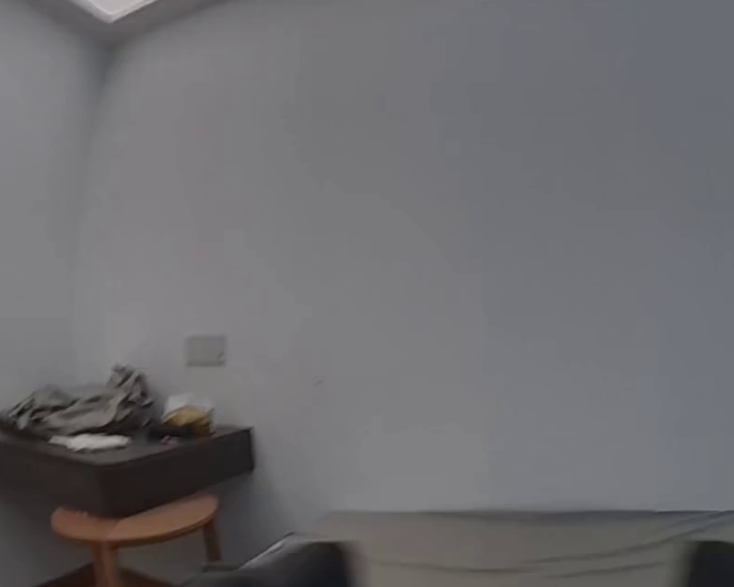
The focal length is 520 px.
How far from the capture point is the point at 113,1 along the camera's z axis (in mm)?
2031

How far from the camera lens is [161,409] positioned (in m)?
1.79

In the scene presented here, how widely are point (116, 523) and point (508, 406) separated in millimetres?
1049

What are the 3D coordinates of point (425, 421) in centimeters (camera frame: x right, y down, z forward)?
(15.7, 36.0, 143.6)

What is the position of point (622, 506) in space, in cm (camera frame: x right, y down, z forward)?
(65.5, 57.7, 119.4)

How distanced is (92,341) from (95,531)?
112.5cm

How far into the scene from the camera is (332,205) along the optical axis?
5.276 feet

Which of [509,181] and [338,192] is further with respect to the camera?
[338,192]

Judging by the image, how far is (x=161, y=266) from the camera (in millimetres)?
1873

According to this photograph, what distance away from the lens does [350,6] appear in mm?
1672

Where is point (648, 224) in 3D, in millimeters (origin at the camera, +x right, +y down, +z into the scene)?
(733, -195, 1231)

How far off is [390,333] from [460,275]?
261 mm

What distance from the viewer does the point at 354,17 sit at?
5.445ft

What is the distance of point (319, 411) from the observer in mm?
1573

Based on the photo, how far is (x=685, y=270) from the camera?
1.18 meters

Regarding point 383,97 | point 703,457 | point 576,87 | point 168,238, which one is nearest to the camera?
point 703,457

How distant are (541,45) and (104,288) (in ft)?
5.95

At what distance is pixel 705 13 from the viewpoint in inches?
47.06

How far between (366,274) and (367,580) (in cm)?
84.5

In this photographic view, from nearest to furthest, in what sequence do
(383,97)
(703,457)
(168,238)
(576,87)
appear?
(703,457), (576,87), (383,97), (168,238)

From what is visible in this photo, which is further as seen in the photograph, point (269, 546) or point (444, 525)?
point (269, 546)

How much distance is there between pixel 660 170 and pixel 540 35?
55.8 cm
